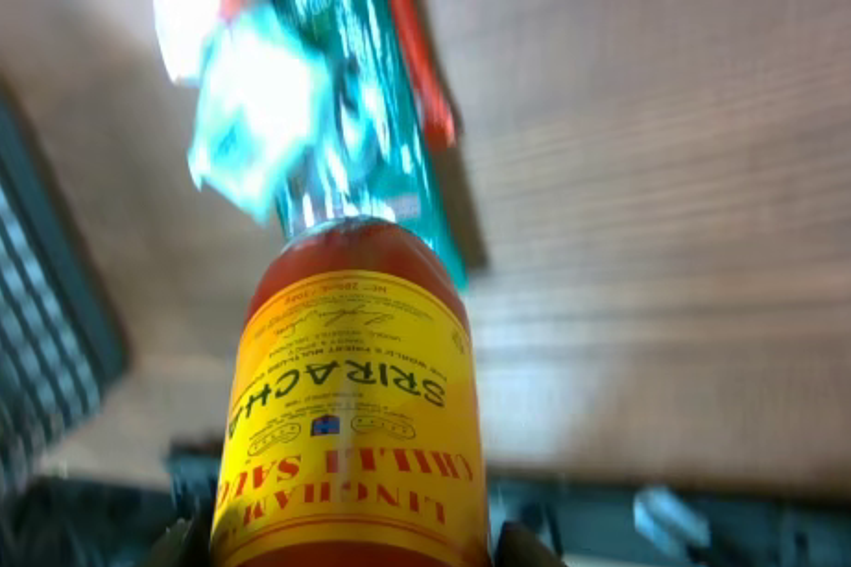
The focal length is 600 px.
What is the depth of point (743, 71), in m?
0.26
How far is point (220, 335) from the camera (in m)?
0.53
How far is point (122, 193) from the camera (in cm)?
52.0
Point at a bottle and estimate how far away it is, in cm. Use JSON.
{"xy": [351, 514], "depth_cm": 7.9}
